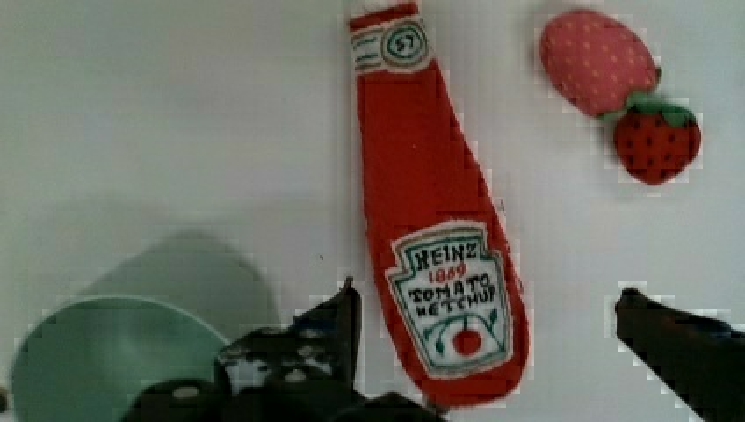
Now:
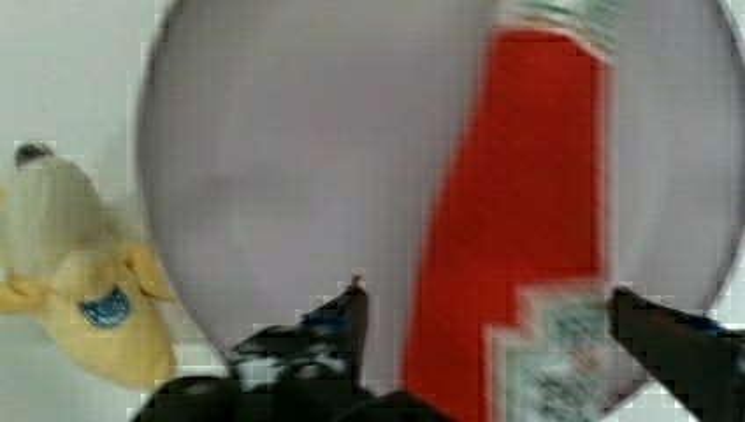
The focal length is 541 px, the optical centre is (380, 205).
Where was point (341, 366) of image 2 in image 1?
on the gripper
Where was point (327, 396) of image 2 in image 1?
on the gripper
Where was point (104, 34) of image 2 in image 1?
out of view
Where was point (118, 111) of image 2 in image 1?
out of view
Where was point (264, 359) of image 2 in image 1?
on the gripper
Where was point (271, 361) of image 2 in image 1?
on the gripper
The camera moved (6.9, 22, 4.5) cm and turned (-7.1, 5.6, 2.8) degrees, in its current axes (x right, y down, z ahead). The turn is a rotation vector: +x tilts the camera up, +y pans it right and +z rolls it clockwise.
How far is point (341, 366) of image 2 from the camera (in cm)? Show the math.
Same point in image 1: it moves with the camera, so can't triangulate
Depth by eye ≈ 10.7 cm
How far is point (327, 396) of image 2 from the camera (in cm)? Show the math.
Same point in image 1: it moves with the camera, so can't triangulate
Depth by eye ≈ 9.5 cm
